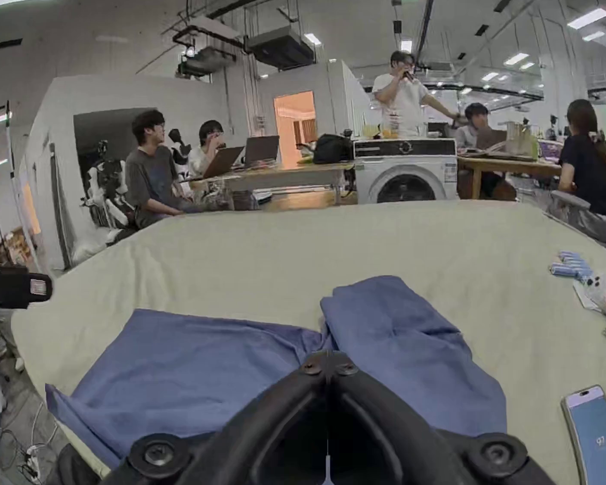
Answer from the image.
Between the point at (194, 129) and the shirt at (202, 358), what's closest to the camera? Answer in JSON.

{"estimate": "shirt at (202, 358)"}

I need to know which is nearer the camera, the point at (287, 216) or the point at (303, 119). Answer in JSON.

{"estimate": "point at (287, 216)"}

Where along the depth axis is the point at (156, 150), counting from the camera in metres? Answer in JSON.

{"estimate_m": 1.62}

Would the point at (266, 60) be farther from the viewpoint than the point at (370, 362)? Answer in JSON.

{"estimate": true}

Depth to the point at (351, 109), please. Measure in metres. Answer in JSON.

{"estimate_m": 5.82}

